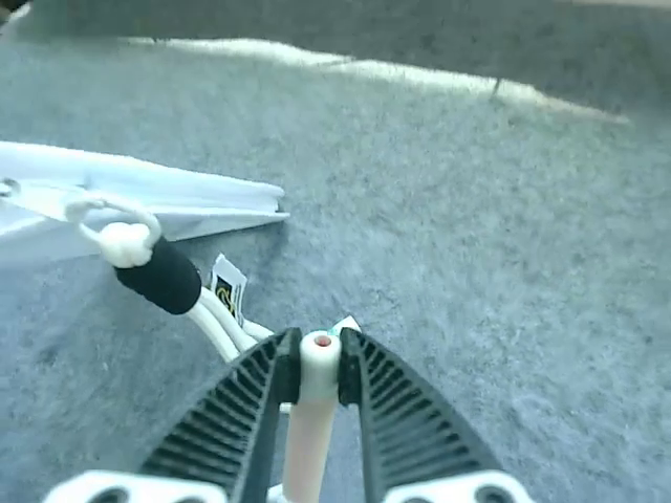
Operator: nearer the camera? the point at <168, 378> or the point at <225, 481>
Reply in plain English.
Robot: Pretty sure it's the point at <225, 481>.
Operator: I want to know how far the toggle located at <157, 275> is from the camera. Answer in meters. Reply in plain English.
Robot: Roughly 0.148 m from the viewpoint.
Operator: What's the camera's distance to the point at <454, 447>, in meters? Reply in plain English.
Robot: Its depth is about 0.086 m.
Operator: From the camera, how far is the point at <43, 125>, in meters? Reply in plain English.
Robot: Roughly 0.430 m from the viewpoint.
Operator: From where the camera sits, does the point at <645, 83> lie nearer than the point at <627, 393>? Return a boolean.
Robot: False
